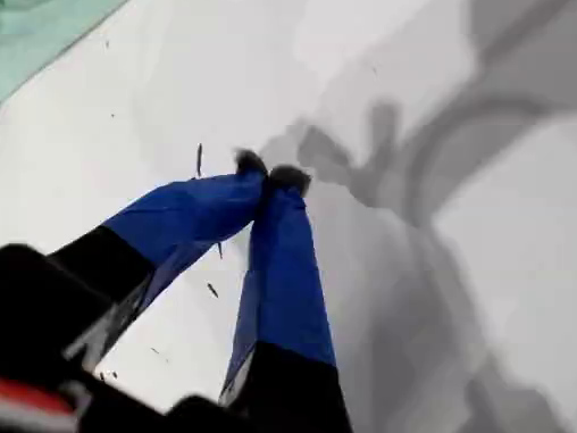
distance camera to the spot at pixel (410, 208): 174mm
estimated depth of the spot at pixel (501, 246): 161mm
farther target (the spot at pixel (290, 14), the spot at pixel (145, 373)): The spot at pixel (145, 373)
